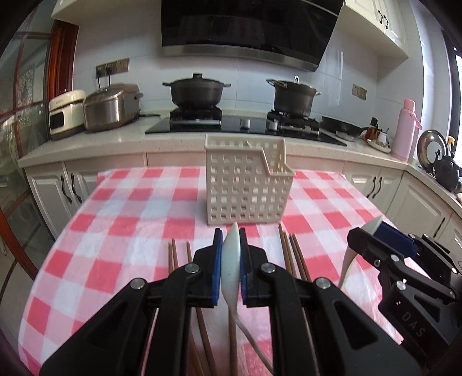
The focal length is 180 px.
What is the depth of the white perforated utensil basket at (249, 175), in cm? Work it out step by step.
True span: about 14.1 cm
Edges: (206, 179), (293, 176)
Apparent span = sqrt((293 - 206)^2 + (179 - 176)^2) = 87 px
Distance from the camera = focal length * true span / apparent span = 180 * 14.1 / 87 = 29.2 cm
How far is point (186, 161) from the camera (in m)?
0.53
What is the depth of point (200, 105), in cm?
65.6
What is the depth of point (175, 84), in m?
0.60
